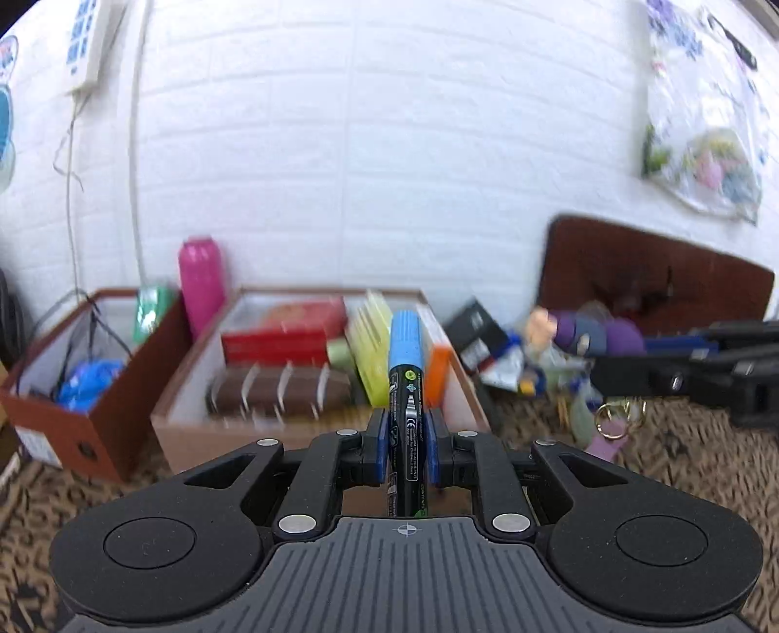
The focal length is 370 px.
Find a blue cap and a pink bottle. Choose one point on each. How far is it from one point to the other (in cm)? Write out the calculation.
Blue cap: at (406, 343), depth ≈ 16.8 cm
Pink bottle: at (201, 283), depth ≈ 44.2 cm
Gap in the image plane ≈ 28.7 cm
Depth gap = 44.2 − 16.8 = 27.4 cm
Total distance = √(gap in the image plane² + depth gap²) = √(28.7² + 27.4²) = 39.7 cm
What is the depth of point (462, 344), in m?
0.502
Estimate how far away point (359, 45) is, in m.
0.381
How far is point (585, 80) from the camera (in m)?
0.429
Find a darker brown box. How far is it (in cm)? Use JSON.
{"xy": [98, 341], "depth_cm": 40.6}
